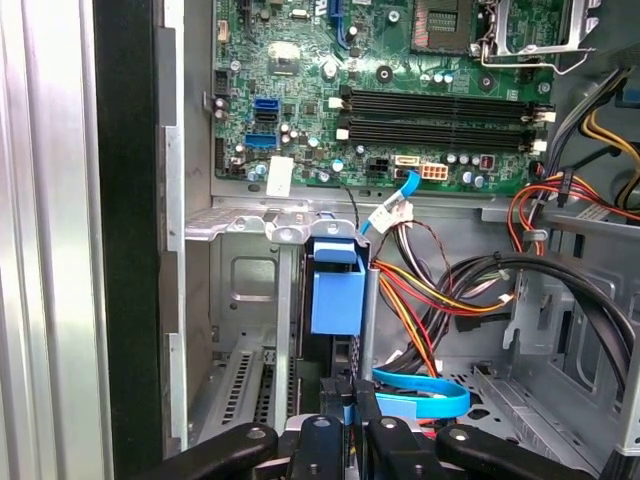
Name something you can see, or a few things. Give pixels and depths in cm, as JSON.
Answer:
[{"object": "motherboard", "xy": [400, 90], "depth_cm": 28.8}, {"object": "disk", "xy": [336, 300], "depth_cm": 16.4}]

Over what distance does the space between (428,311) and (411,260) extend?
4.5cm

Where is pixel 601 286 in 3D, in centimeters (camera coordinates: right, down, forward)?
(17.0, 2.5, 23.6)

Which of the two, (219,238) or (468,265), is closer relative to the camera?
(468,265)

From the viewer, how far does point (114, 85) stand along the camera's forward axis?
0.130m

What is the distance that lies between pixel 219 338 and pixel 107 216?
8.24 inches

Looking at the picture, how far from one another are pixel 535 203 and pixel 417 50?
143mm

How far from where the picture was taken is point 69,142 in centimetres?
29.8

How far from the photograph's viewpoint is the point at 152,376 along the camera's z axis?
0.487 feet

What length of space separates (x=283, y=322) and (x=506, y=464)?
9.8cm

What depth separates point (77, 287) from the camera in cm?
31.8

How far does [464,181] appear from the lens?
294 millimetres

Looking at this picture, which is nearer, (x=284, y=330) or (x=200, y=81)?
(x=284, y=330)

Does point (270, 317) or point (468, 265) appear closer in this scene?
point (468, 265)

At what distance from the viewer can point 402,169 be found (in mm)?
294

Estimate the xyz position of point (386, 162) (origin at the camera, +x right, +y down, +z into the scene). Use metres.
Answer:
(0.048, -0.060, 0.286)

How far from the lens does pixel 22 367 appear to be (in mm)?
327

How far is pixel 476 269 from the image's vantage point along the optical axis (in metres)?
0.276
